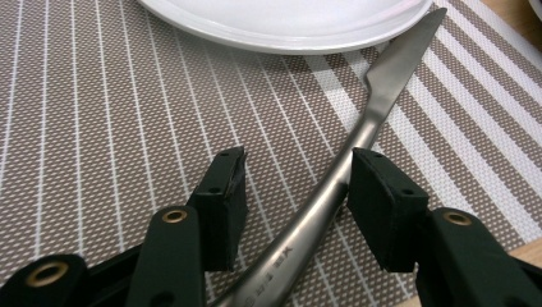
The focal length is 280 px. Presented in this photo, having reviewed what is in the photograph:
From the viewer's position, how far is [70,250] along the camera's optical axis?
0.10 m

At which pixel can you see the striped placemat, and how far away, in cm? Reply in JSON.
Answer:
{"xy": [96, 127], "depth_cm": 12.1}

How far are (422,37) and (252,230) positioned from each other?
6.00 inches

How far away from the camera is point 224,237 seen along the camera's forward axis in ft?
0.24

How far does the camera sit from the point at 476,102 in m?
0.15

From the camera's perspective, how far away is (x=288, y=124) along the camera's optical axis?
5.12 inches

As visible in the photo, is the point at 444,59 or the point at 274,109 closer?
the point at 274,109

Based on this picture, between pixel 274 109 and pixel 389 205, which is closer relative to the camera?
pixel 389 205

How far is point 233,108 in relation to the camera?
0.434ft

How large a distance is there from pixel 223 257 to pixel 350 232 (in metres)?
0.06

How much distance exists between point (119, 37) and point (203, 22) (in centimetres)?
5.2

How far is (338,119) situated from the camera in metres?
0.13

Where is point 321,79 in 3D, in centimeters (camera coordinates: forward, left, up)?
(14.6, -2.6, 3.9)

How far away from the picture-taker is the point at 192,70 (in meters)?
0.14

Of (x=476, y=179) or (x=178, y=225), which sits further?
(x=476, y=179)

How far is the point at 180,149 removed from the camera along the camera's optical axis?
119 millimetres

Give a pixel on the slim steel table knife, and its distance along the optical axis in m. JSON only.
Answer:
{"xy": [358, 134], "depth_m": 0.125}

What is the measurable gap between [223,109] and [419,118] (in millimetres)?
98

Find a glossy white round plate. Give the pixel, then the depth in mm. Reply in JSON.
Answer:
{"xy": [288, 24], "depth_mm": 159}

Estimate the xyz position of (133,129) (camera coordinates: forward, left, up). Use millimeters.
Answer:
(122, 61, 11)
